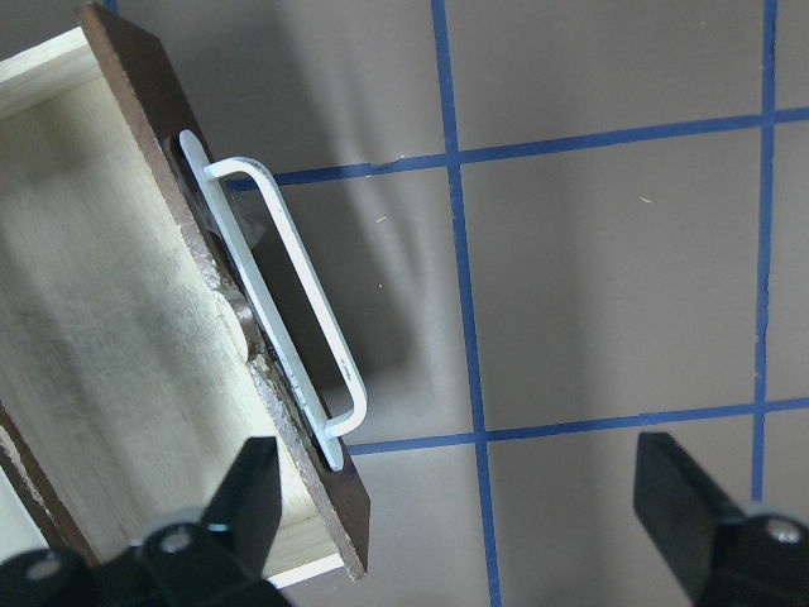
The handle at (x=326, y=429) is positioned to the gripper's left.
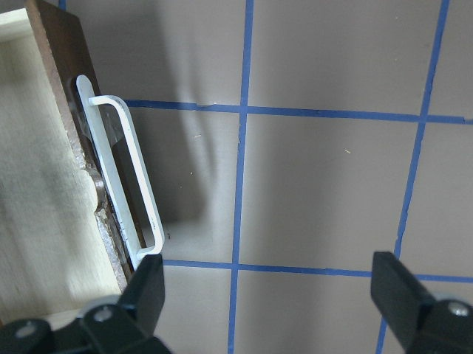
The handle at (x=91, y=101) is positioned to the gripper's left.
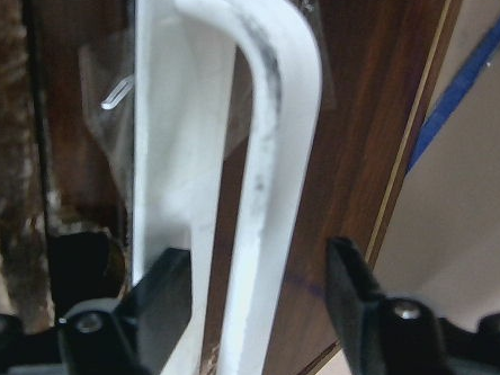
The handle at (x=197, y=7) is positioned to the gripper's left.
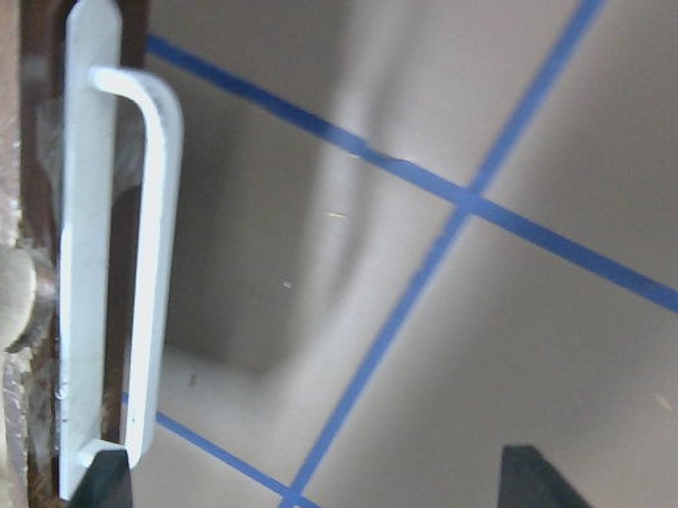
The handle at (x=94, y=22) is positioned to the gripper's left.
